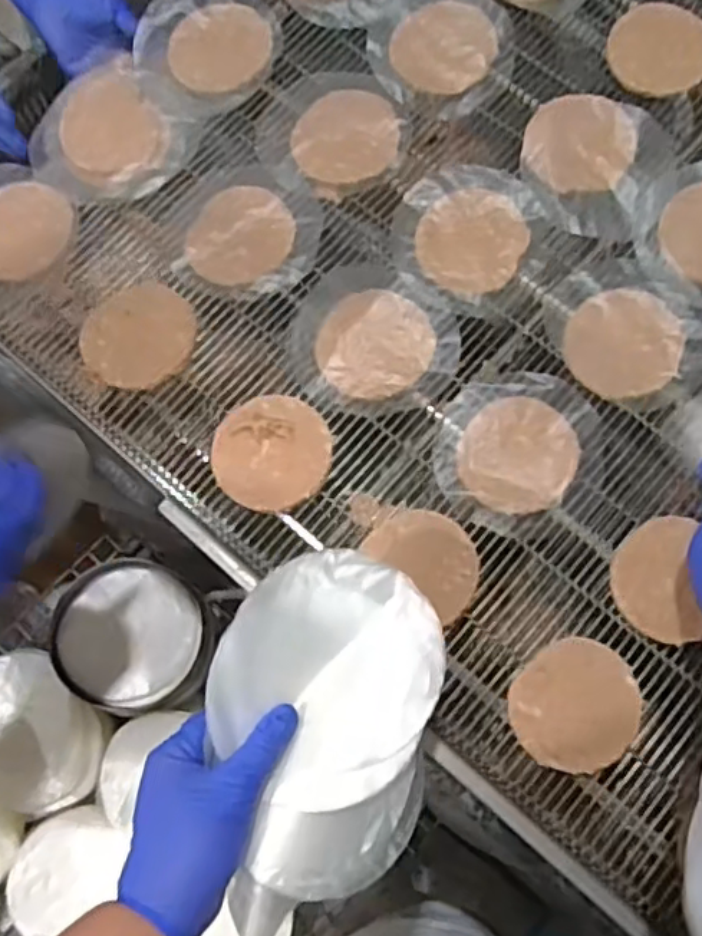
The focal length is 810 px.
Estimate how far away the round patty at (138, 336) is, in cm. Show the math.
Endpoints: (79, 336), (196, 336)
Actual size ≈ 8.8 cm
Apparent size = 196 − 79 = 117 px
Distance from the camera = focal length × actual size / apparent size = 810 × 8.8 / 117 = 60.9 cm
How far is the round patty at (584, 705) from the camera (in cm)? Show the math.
Endpoints: (575, 636), (575, 775)
Actual size ≈ 9.1 cm
Apparent size = 775 − 636 = 139 px
Distance from the camera = focal length × actual size / apparent size = 810 × 9.1 / 139 = 53.0 cm
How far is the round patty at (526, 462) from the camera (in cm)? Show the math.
Endpoints: (456, 454), (581, 454)
Actual size ≈ 9.0 cm
Apparent size = 581 − 456 = 125 px
Distance from the camera = focal length × actual size / apparent size = 810 × 9.0 / 125 = 58.3 cm
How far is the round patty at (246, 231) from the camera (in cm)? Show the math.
Endpoints: (185, 237), (296, 237)
Actual size ≈ 8.6 cm
Apparent size = 296 − 185 = 111 px
Distance from the camera = focal length × actual size / apparent size = 810 × 8.6 / 111 = 62.8 cm
